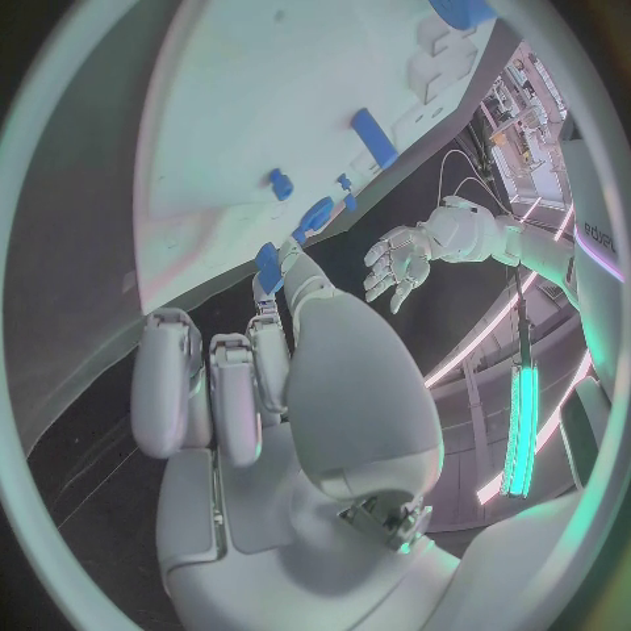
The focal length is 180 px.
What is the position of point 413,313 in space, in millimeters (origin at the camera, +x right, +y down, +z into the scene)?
(674, -7, 1038)

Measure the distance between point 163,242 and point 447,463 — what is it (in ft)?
11.004

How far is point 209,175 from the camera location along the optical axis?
0.067 m

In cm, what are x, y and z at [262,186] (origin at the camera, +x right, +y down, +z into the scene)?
(-3.3, -7.2, 10.9)

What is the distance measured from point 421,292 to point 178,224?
1.207 m

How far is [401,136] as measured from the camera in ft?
0.599

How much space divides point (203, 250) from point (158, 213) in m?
0.077

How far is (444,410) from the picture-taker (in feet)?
7.154

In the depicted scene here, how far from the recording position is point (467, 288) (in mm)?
942

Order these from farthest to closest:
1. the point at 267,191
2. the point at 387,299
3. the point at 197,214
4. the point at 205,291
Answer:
the point at 387,299, the point at 205,291, the point at 267,191, the point at 197,214

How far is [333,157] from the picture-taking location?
133 mm

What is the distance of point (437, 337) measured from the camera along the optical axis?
1051 mm

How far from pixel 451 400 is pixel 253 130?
3.318 m

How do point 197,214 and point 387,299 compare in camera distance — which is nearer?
point 197,214

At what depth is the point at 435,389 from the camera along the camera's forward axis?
7.806 ft

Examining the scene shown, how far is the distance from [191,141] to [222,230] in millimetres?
92

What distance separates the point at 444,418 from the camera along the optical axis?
2.133 m

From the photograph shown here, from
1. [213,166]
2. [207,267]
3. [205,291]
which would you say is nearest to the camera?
[213,166]

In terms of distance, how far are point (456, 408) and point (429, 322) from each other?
213.4 cm

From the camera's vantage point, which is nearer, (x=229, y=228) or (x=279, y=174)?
(x=279, y=174)

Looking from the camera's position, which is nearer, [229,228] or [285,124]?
[285,124]

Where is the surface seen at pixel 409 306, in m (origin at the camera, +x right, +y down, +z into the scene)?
(0.639, -0.041, 1.031)

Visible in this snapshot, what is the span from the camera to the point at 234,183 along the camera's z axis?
8.6 centimetres
